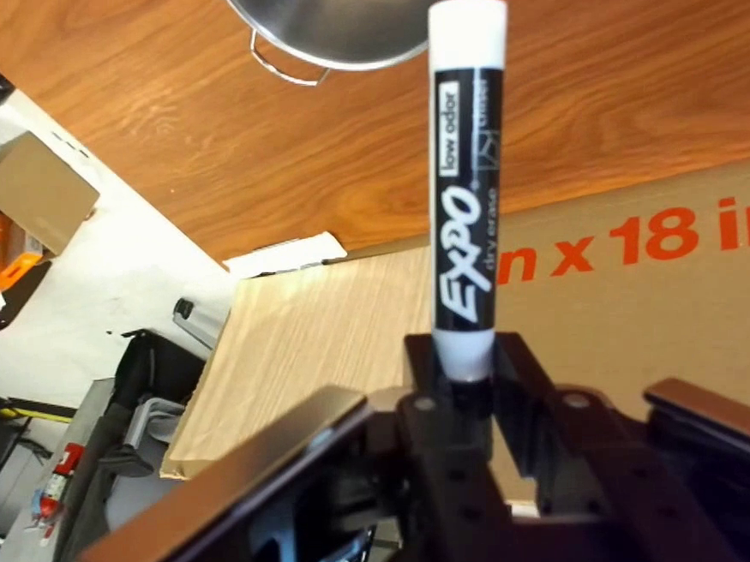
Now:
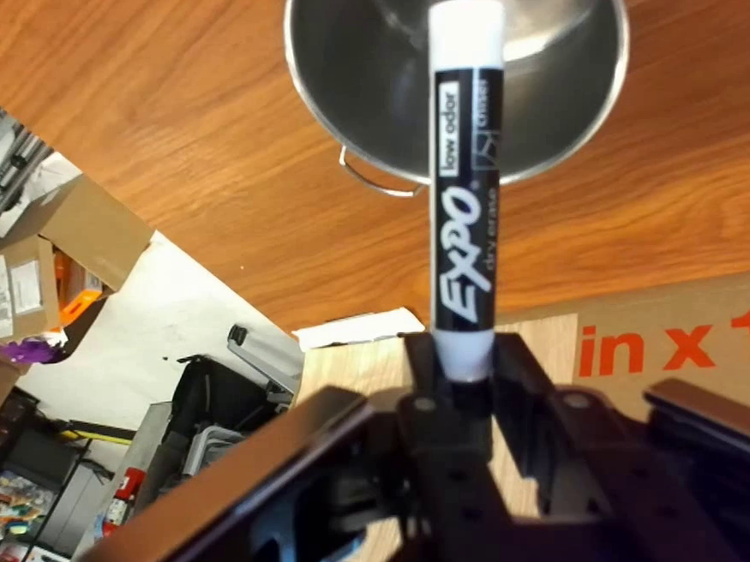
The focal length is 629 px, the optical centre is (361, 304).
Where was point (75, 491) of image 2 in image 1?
[13, 471]
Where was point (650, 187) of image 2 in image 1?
[538, 101]
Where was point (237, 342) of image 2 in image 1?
[183, 315]
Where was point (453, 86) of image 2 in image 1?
moved
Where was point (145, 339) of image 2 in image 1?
[88, 312]
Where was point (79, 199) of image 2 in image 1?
[19, 158]
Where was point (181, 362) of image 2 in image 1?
[125, 337]
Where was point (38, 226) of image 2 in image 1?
out of view
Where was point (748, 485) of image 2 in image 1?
on the gripper
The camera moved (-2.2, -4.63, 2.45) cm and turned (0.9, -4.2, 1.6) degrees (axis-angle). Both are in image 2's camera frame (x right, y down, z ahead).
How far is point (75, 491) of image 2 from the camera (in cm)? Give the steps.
Match in image 1: (13, 471)
Lens distortion: small
Corrected for the turn = (13, 471) rotated by (-0.9, 4.2, -1.6) degrees = (74, 484)
Shift in y = 484 − 491 = -7 px, too small to triangulate
Depth ≈ 431.4 cm
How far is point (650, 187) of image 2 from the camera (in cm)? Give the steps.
Match in image 1: (538, 101)
Lens distortion: small
Corrected for the turn = (538, 101) rotated by (-0.9, 4.2, -1.6) degrees = (582, 102)
Shift in y = 102 − 187 = -85 px
Pixels from centre = 102 − 304 = -202 px
Depth = (focal length × move down − pixels from centre × move ahead) ÷ shift = (629 × (-4.63) − (-202) × 2.45) ÷ (-85) = (-2912.27 − (-494.9)) ÷ (-85) = -2417.37 ÷ (-85) = 28.4 cm
